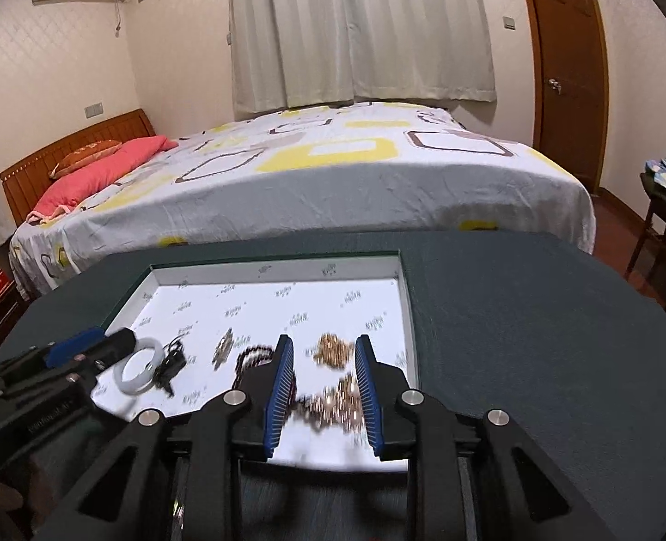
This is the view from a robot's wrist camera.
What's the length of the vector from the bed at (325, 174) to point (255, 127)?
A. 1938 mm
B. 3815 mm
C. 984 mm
C
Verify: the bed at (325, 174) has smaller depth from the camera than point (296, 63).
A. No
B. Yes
B
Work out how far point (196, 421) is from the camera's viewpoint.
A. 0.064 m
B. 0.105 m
A
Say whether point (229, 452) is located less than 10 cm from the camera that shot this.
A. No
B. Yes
B
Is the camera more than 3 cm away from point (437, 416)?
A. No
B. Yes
B
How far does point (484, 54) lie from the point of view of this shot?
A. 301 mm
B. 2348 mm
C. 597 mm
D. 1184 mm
D
